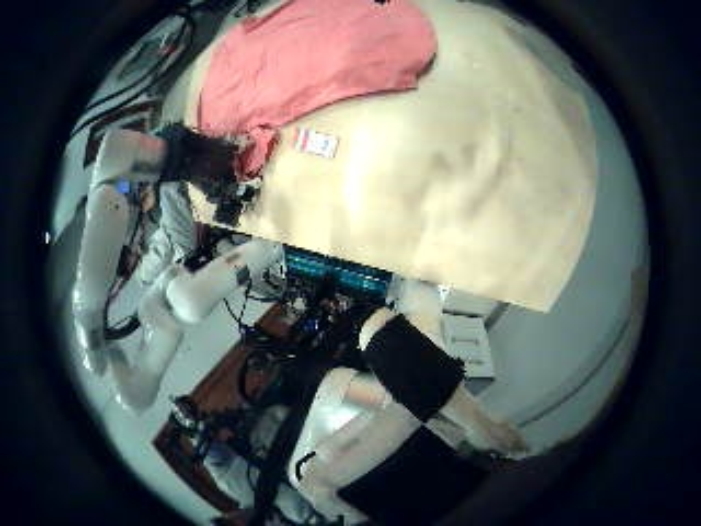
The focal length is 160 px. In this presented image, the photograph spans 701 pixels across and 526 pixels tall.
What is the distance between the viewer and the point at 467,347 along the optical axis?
79.8cm

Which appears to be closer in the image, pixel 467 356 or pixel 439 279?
pixel 439 279

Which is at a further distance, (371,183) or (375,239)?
(375,239)

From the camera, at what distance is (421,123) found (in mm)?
191

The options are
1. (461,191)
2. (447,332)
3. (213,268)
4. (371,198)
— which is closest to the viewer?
(461,191)

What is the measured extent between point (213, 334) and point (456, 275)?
74.54 inches

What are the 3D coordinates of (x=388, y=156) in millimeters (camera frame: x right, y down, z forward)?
(70, -164, 235)

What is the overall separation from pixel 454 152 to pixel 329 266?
381mm

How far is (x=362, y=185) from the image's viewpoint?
0.274 meters

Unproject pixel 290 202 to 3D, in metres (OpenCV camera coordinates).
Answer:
(-0.123, -0.125, 0.347)

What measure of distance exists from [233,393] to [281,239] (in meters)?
1.505

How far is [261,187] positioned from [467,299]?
1.318m

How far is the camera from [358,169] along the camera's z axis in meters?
0.264

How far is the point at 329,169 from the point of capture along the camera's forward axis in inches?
11.08

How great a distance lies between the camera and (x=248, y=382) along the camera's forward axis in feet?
3.581

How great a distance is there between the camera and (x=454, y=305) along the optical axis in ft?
3.430

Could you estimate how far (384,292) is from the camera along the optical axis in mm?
418

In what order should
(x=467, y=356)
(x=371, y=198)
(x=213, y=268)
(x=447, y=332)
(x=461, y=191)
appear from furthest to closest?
(x=447, y=332) > (x=467, y=356) > (x=213, y=268) > (x=371, y=198) > (x=461, y=191)

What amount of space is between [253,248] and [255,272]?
0.067m

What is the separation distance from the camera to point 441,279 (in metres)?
0.296

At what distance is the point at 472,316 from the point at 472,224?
119.4 centimetres

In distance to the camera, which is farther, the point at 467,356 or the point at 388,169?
the point at 467,356

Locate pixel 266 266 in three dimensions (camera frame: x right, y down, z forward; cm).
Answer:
(-23.2, 2.2, 45.6)
